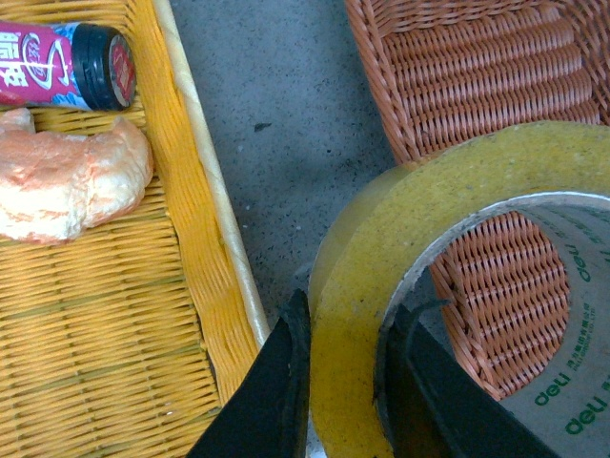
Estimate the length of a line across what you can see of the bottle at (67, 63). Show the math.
True size: about 4.4 cm
Edges: (66, 106), (69, 24)
Size in pixels = sqrt((69 - 66)^2 + (106 - 24)^2) = 82 px
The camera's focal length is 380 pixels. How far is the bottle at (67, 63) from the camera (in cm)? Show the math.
Distance = focal length * true size / size in pixels = 380 * 4.4 / 82 = 20.4 cm
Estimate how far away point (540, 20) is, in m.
0.31
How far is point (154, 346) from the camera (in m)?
0.23
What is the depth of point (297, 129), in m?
0.28
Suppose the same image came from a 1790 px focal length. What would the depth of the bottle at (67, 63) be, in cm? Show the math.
Distance = focal length * true size / size in pixels = 1790 * 4.4 / 82 = 96.0 cm
